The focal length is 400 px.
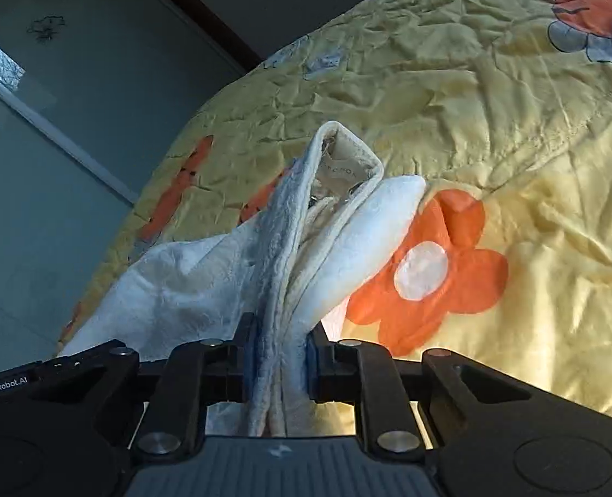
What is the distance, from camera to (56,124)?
938 millimetres

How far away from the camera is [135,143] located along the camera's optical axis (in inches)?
44.48

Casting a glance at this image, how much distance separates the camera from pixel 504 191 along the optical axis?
196mm

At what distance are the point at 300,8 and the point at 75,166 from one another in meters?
0.956

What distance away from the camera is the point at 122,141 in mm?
1095

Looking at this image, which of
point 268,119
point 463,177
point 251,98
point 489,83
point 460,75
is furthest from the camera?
point 251,98

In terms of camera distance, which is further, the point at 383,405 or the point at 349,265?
the point at 349,265

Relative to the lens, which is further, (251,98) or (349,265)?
(251,98)

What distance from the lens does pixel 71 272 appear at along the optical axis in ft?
3.017

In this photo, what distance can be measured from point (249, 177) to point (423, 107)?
0.687 feet

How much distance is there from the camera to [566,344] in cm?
13.7

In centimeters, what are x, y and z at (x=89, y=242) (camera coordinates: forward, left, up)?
(96.7, 56.5, 1.0)

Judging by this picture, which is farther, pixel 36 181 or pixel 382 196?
pixel 36 181

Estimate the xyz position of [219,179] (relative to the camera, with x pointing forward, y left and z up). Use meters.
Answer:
(0.494, 0.107, 0.084)

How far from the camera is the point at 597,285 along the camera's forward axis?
5.46 inches

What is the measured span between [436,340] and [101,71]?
4.176 ft

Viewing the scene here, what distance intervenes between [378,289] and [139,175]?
1.072 m

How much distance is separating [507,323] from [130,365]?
5.86 inches

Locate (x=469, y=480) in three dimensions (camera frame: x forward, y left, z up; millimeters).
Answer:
(49, -24, -34)

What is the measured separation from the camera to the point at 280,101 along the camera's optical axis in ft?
1.679

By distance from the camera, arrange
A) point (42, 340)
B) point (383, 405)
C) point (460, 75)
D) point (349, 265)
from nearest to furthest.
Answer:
point (383, 405) → point (349, 265) → point (460, 75) → point (42, 340)

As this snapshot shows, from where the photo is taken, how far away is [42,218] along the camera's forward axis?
2.876 feet

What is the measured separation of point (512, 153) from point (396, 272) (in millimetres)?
96
